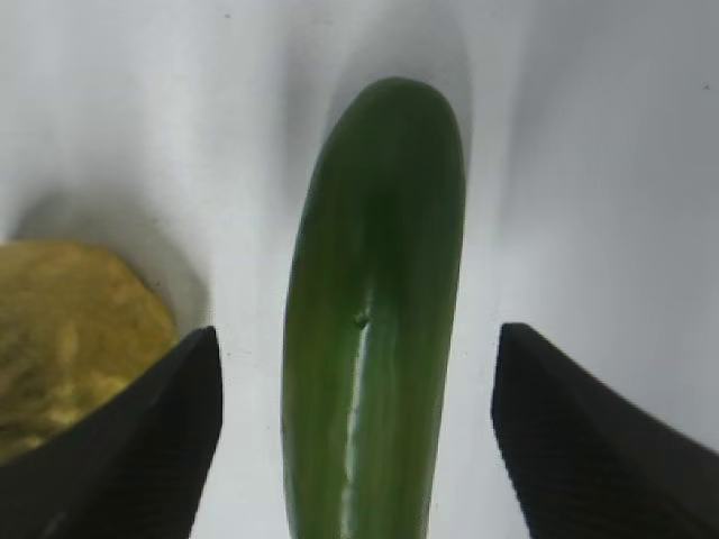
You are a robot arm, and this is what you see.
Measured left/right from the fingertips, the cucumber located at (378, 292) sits 6 millimetres right.
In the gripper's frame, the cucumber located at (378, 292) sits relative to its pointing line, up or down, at 8 millimetres up.
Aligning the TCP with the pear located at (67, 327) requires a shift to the left.
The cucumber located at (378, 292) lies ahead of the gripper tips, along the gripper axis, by 18 millimetres.
